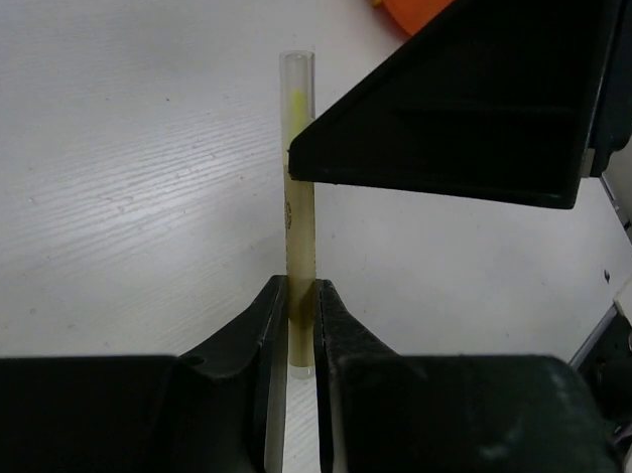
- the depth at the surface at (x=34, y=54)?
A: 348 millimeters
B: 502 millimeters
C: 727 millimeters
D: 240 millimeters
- D
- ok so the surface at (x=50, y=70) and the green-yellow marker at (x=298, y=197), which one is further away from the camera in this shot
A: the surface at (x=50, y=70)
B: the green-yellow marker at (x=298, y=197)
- A
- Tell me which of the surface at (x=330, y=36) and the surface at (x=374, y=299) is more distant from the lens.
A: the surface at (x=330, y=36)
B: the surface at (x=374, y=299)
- A
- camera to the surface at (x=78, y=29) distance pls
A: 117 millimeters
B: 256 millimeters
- B
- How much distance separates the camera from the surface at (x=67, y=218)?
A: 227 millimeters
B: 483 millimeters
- A
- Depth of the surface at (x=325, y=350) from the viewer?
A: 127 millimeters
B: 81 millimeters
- B
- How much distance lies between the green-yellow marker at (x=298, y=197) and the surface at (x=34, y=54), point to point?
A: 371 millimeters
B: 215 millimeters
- B
